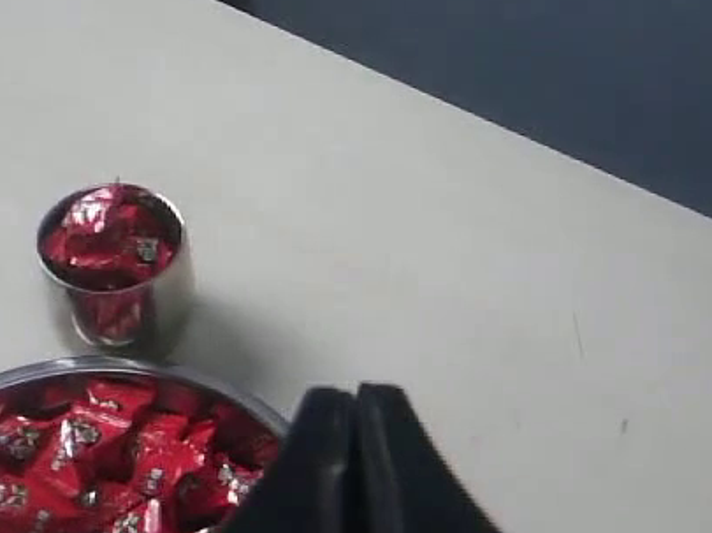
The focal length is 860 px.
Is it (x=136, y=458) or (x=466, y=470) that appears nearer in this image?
(x=136, y=458)

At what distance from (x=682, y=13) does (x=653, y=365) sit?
1.232 ft

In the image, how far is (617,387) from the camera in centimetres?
48.3

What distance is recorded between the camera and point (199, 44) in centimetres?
61.3

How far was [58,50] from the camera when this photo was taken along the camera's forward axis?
591 mm

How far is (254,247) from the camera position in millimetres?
509

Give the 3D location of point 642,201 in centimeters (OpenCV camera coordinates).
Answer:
(19.0, -4.3, 57.4)

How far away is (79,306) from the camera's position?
1.288 feet

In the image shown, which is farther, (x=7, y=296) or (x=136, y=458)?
(x=7, y=296)

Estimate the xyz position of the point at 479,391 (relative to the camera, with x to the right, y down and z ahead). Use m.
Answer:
(0.066, 0.067, 0.470)

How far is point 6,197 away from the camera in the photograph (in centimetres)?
50.8

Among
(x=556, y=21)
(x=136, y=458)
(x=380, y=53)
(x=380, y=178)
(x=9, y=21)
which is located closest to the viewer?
(x=136, y=458)

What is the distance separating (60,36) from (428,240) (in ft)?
0.975

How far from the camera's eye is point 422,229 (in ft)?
1.752

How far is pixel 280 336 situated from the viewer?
1.555ft

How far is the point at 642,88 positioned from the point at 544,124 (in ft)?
0.379

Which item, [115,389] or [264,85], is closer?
[115,389]

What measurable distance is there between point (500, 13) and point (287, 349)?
0.498 metres

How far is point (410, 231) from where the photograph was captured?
532mm

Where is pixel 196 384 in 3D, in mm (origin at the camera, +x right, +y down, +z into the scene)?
(-75, 55, 409)

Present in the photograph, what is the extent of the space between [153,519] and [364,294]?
17.4cm

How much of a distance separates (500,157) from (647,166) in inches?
13.18

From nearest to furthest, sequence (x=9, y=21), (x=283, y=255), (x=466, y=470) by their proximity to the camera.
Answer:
1. (x=466, y=470)
2. (x=283, y=255)
3. (x=9, y=21)
